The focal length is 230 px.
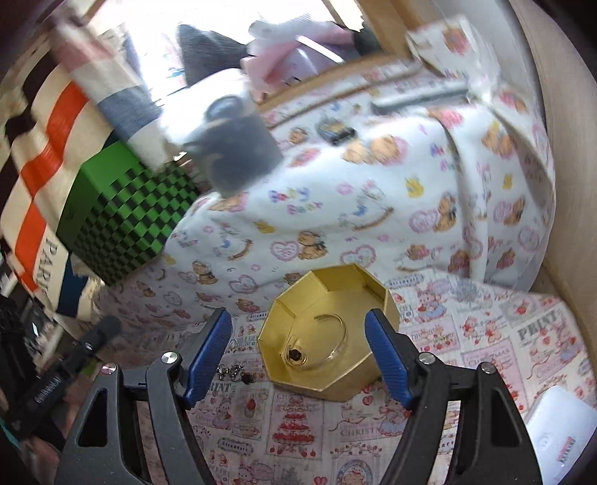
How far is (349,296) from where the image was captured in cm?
23.2

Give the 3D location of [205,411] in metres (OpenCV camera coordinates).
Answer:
(-0.108, 0.184, 0.201)

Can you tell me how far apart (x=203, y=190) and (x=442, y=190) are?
0.969 feet

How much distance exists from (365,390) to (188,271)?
0.227 meters

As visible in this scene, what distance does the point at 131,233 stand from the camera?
0.189 m

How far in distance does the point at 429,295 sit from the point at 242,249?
19.1 cm

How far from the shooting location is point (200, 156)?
17.8 centimetres

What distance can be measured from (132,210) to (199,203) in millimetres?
80

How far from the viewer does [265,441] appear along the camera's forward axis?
0.500ft

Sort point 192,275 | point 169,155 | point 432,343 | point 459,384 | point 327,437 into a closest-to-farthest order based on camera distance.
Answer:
1. point 459,384
2. point 327,437
3. point 432,343
4. point 169,155
5. point 192,275

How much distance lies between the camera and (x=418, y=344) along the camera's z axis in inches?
6.50

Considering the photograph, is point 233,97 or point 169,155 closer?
point 233,97

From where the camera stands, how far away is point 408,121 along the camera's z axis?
0.448 feet

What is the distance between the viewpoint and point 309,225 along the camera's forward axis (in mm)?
193

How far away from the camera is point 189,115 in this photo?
0.147 m

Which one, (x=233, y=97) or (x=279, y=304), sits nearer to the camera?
(x=233, y=97)

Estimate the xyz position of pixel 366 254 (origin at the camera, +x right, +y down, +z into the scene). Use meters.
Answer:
(0.066, 0.003, 0.216)
